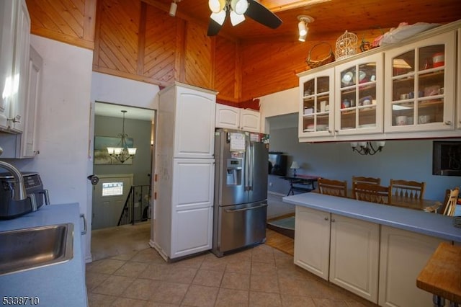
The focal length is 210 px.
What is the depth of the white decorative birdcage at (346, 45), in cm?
235.0
